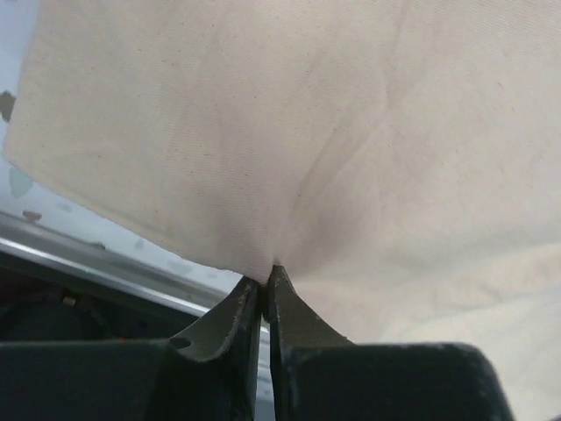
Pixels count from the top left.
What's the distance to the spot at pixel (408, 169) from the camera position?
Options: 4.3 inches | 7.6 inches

7.6 inches

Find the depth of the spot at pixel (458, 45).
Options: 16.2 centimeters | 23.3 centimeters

16.2 centimeters

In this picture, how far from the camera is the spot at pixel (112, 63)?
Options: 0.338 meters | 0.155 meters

0.155 meters

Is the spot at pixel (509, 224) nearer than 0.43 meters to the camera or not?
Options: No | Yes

Yes

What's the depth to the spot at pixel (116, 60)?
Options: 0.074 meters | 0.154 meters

0.154 meters

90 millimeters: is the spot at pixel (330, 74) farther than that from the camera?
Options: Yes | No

Yes

